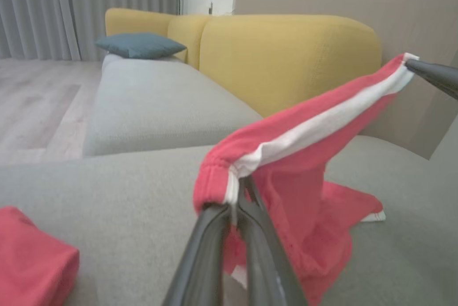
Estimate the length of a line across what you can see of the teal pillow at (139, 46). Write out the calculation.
Actual size ≈ 61.7 cm
Edges: (97, 46), (184, 46)
Size in pixels = 184 − 97 = 87 px
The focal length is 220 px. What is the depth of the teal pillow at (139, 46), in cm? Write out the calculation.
Distance from the camera = focal length × actual size / size in pixels = 220 × 61.7 / 87 = 156.0 cm
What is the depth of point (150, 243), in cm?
23.0
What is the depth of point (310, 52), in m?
0.623
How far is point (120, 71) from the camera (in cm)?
103.8
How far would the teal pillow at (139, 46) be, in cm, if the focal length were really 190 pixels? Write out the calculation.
Distance from the camera = focal length × actual size / size in pixels = 190 × 61.7 / 87 = 134.7 cm
